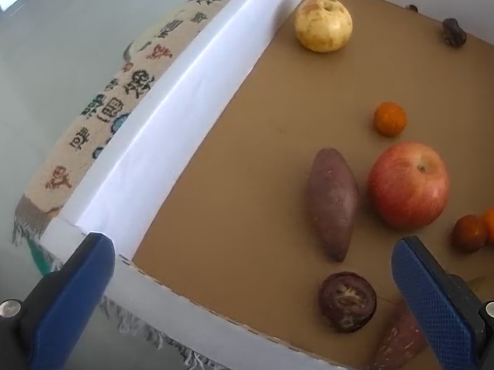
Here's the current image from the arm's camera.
If the robot shifts sideways to the camera's right, does it go toward or away from the sweet potato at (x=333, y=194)?
toward
A horizontal line sweeps up the photo from the bottom edge. Which of the small dark fruit at (x=348, y=298) or the small orange at (x=391, y=117) does it touch first?
the small dark fruit
If you walked around to the far side and faced the camera, would the sweet potato be on your right or left relative to the red apple?
right
Placing a thin print of this photo face down on a lightbox and looking down through the paper, which side would the red apple appear on: right or left?
left
